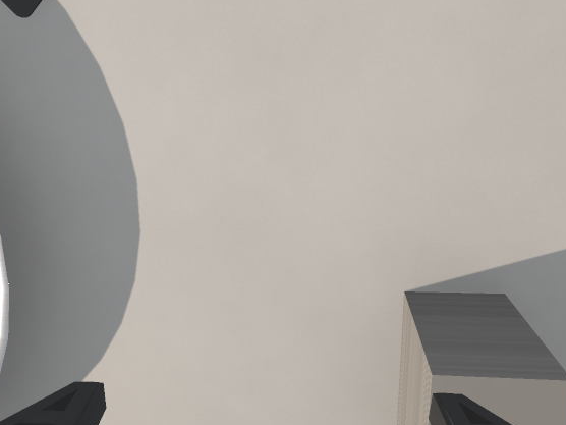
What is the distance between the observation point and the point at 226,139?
0.462ft

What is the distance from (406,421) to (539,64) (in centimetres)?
10.4

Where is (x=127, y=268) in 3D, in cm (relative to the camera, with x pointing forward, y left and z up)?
(15.5, 5.0, -1.8)

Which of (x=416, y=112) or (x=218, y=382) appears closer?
(x=416, y=112)

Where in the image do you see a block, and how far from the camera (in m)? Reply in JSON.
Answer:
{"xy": [476, 367], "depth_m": 0.110}

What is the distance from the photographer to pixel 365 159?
0.139 m

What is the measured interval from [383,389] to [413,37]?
0.107 m

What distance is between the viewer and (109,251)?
15.4 centimetres

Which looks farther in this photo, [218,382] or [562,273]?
[218,382]

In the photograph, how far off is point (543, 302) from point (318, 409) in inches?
3.07

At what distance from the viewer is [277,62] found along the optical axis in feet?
0.439

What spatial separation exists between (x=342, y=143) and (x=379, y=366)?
0.238ft

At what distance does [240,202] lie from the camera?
0.146 meters

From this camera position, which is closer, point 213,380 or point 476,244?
point 476,244

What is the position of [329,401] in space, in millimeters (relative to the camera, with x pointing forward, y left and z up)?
(162, -15, -63)

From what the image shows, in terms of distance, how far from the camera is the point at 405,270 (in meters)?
0.147

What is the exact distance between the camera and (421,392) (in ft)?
0.390

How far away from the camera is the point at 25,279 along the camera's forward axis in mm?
160
